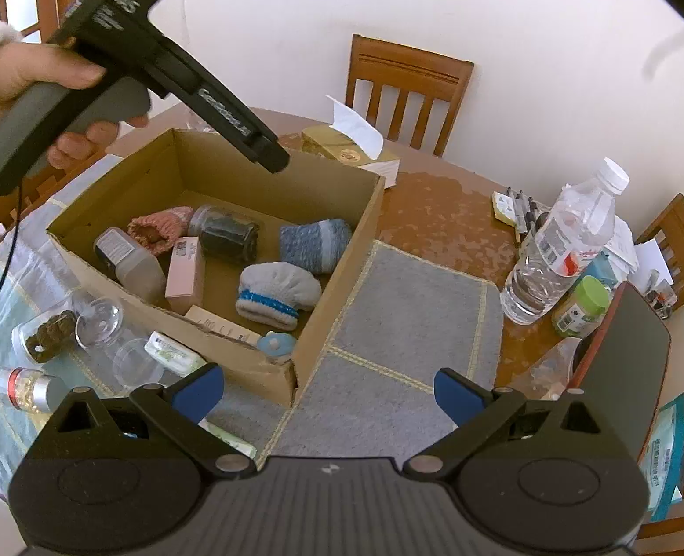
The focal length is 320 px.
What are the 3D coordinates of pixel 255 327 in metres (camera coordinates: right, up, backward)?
(-0.085, -0.048, -0.310)

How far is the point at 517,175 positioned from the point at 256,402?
1123 millimetres

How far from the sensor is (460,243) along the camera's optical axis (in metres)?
0.44

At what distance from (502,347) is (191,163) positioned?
45.3cm

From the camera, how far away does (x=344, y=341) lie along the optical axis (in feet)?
1.04

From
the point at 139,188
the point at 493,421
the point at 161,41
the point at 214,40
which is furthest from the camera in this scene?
the point at 214,40

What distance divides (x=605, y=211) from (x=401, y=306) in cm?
23.6

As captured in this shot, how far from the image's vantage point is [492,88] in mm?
838

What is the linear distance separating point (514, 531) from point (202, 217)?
0.36 meters

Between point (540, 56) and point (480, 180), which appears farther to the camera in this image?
point (540, 56)

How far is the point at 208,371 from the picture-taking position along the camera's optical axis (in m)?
0.11

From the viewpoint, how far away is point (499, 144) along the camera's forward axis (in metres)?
0.96

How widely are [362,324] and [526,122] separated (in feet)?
3.18

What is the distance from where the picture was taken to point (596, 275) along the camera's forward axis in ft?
1.09

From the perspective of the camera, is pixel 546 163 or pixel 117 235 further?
pixel 546 163

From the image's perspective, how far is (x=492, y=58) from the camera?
76.6 cm

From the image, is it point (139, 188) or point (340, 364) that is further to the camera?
point (139, 188)

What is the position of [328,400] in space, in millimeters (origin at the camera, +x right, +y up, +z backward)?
(-11, -108, -277)

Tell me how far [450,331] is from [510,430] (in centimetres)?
27.2

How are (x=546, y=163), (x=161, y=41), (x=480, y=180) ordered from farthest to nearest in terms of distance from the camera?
(x=546, y=163), (x=480, y=180), (x=161, y=41)

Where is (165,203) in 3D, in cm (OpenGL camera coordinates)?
(-24.5, 10.6, -40.4)

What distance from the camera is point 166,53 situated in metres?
0.11

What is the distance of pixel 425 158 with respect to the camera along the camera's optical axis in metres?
0.58
